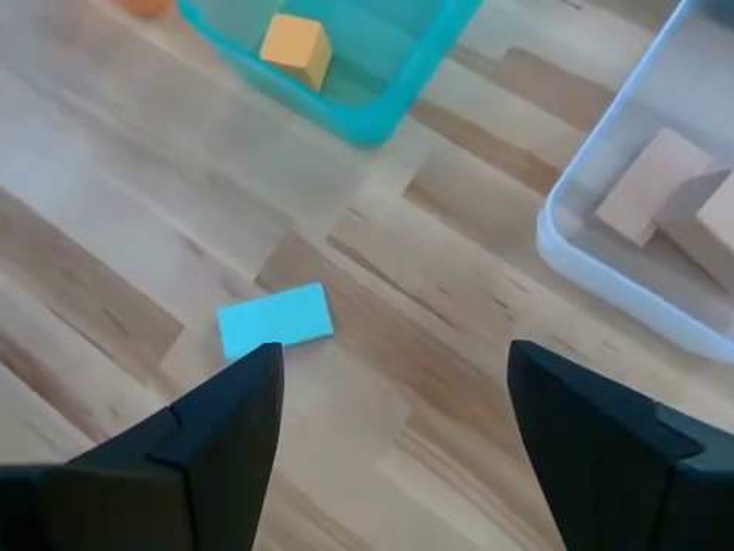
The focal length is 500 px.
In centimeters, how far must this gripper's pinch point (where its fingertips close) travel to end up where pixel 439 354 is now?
17.6

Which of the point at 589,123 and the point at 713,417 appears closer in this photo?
the point at 713,417

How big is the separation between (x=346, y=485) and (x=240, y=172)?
197 millimetres

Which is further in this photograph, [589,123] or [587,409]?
[589,123]

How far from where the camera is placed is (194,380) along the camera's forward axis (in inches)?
11.50

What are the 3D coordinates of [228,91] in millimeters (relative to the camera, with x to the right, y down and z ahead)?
(-90, -120, 320)

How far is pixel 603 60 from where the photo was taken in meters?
0.295

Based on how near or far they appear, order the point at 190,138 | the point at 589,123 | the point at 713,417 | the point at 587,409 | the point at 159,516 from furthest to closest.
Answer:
the point at 190,138, the point at 589,123, the point at 713,417, the point at 587,409, the point at 159,516

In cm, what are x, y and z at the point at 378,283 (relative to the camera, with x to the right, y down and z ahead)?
(0.7, 0.5, 29.0)

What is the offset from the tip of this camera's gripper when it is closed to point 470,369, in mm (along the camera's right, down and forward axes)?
(49, 34, 168)

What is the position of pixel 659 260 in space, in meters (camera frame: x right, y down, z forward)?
(0.161, -0.008, 0.276)

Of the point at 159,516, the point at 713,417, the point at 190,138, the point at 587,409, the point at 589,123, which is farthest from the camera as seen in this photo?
the point at 190,138

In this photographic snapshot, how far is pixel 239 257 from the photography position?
301mm

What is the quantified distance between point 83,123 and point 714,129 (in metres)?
0.390

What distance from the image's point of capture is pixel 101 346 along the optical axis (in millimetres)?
301

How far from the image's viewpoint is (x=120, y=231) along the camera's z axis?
1.024 ft

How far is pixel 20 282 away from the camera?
0.314m

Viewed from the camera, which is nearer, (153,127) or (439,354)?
(439,354)

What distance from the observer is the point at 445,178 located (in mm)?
296

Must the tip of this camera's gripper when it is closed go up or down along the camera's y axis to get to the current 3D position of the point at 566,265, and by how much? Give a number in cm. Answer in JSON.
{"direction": "up", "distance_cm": 2.4}

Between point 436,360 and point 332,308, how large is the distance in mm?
66

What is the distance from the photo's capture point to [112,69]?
33.2 centimetres

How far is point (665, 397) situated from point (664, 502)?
0.785ft

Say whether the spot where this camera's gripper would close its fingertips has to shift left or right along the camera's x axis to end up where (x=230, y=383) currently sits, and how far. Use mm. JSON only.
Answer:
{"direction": "left", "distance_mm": 31}

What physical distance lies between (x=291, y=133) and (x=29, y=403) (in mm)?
233

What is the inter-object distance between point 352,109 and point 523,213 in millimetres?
121

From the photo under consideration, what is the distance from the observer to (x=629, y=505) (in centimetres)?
6.8
